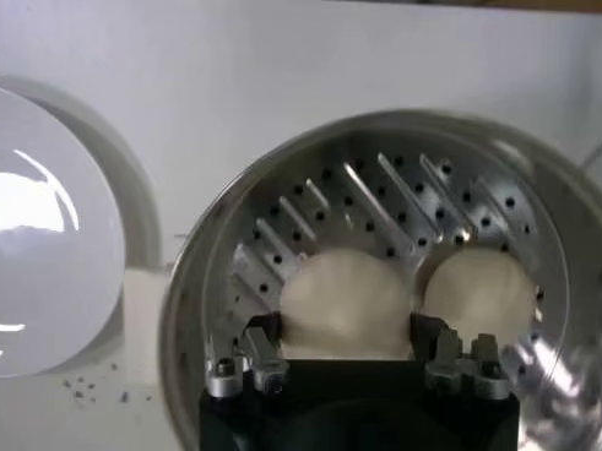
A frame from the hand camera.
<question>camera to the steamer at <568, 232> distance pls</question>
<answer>27.1 centimetres</answer>
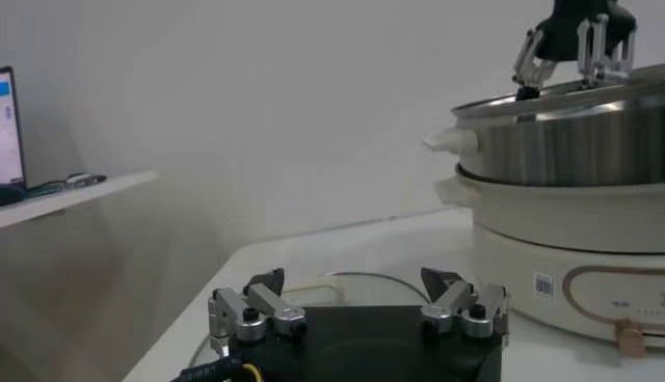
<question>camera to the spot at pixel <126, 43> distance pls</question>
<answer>69.8 centimetres</answer>
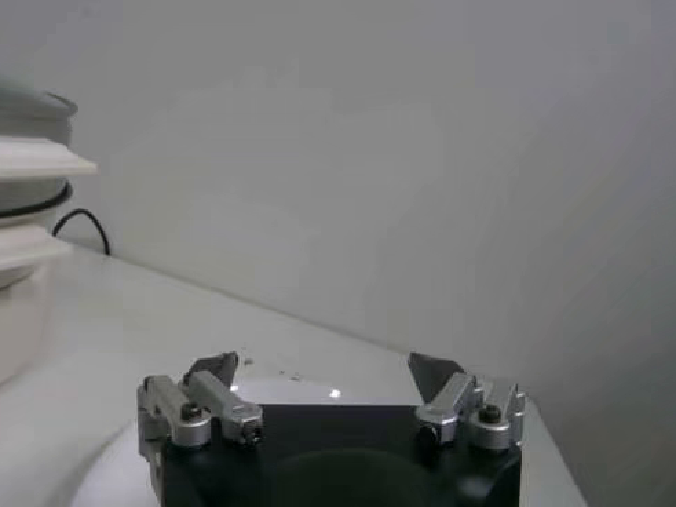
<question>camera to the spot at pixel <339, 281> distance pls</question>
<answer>61.0 centimetres</answer>
